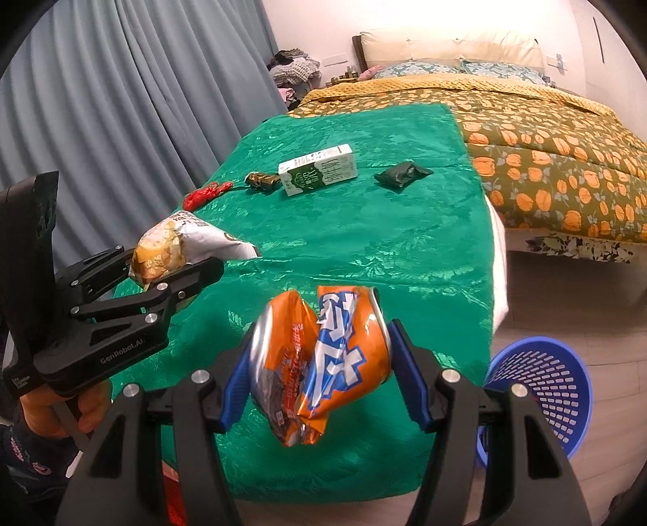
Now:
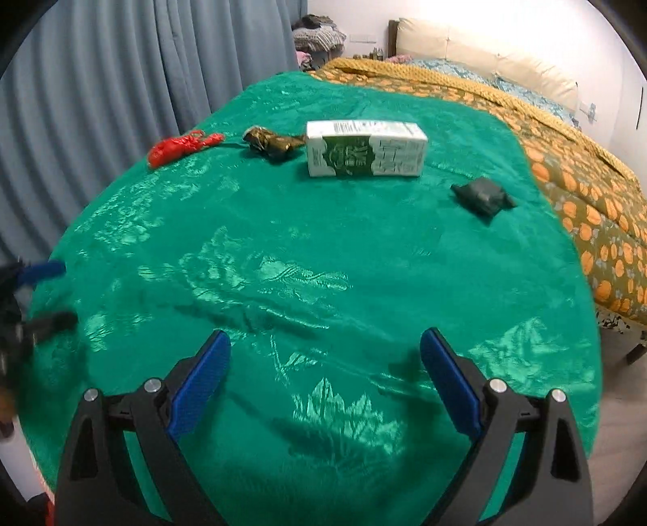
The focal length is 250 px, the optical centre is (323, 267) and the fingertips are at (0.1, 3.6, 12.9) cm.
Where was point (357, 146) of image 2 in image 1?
[309, 171]
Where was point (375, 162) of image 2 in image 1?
[324, 177]
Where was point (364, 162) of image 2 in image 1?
[317, 179]
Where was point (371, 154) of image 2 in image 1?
[319, 173]
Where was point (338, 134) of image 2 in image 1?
[296, 166]
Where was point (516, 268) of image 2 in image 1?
[418, 211]
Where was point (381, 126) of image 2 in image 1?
[322, 153]
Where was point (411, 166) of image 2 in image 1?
[348, 172]
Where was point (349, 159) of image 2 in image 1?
[307, 179]
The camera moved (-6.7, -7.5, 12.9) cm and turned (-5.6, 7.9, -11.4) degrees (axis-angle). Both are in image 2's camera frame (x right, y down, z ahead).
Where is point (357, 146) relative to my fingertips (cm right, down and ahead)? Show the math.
Match in image 1: (309, 171)
Lens distortion: small
Without the rotation = (309, 171) rotated by (5.6, -7.9, 11.4) degrees = (296, 136)
Parallax in x = 296 − 357 = -61 px
Pixels from centre = 296 − 323 = -27 px
Depth = (focal length × move right − pixels from centre × move ahead) ÷ parallax = (250 × (-6.7) − (-27) × 12.9) ÷ (-61) = (-1675 − (-348.3)) ÷ (-61) = -1326.7 ÷ (-61) = 21.7 cm
Right of the camera ≈ 3.3 cm
Down from the camera ≈ -11.5 cm
From the fingertips = (right, down, depth) − fingertips = (3.3, -11.5, 21.7) − (0.1, 3.6, 12.9) = (3.2, -15.1, 8.8) cm
Would the fingertips close on that exact spot? no
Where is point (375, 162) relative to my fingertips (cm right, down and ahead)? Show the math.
Match in image 1: (324, 177)
Lens distortion: small
Without the rotation = (324, 177) rotated by (5.6, -7.9, 11.4) degrees = (310, 147)
Parallax in x = 310 − 375 = -65 px
Pixels from centre = 310 − 323 = -13 px
Depth = (focal length × move right − pixels from centre × move ahead) ÷ parallax = (250 × (-6.7) − (-13) × 12.9) ÷ (-65) = (-1675 − (-167.7)) ÷ (-65) = -1507.3 ÷ (-65) = 23.2 cm
Right of the camera ≈ 5.3 cm
Down from the camera ≈ -10.6 cm
From the fingertips = (right, down, depth) − fingertips = (5.3, -10.6, 23.2) − (0.1, 3.6, 12.9) = (5.2, -14.2, 10.3) cm
Would the fingertips close on that exact spot? no
